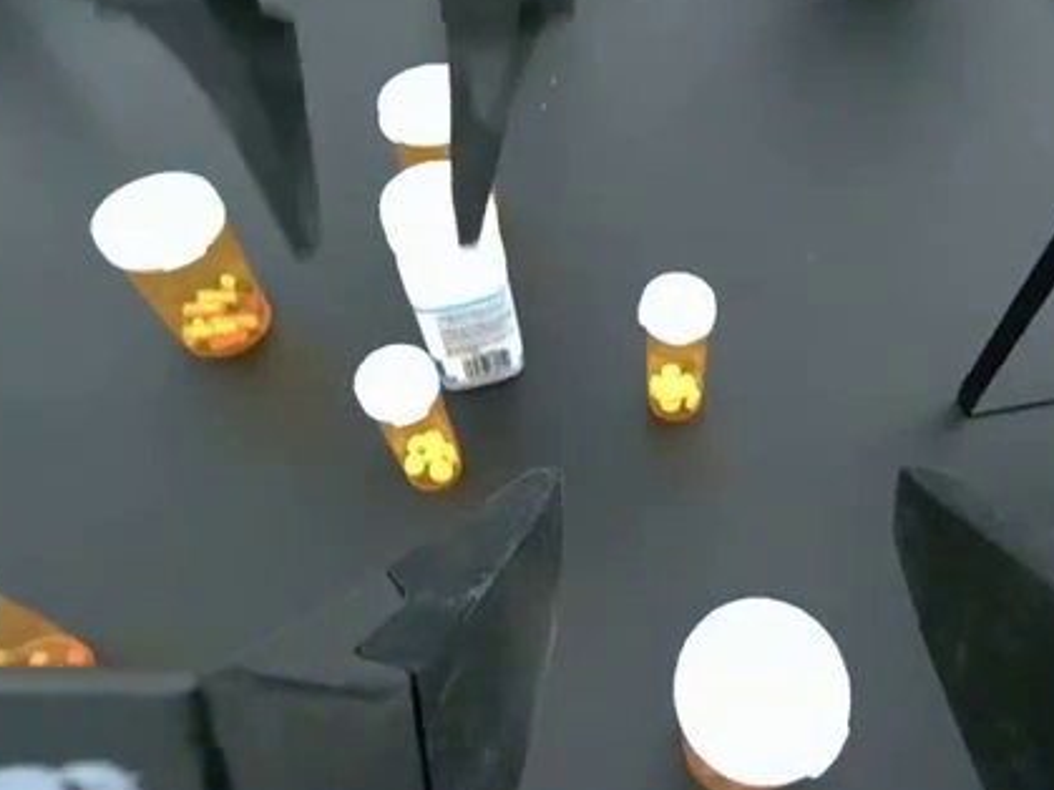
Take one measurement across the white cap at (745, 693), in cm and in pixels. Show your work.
True size: about 4.4 cm
Endpoints: (675, 693), (848, 693)
Size in the image = 848 - 675 = 173 px
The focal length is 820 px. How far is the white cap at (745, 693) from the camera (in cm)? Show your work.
Distance from the camera = focal length * true size / size in the image = 820 * 4.4 / 173 = 20.9 cm
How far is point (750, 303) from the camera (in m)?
0.366
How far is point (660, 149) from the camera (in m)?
0.425
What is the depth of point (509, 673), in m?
0.079
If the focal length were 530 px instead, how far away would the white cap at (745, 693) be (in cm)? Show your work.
Distance from the camera = focal length * true size / size in the image = 530 * 4.4 / 173 = 13.5 cm
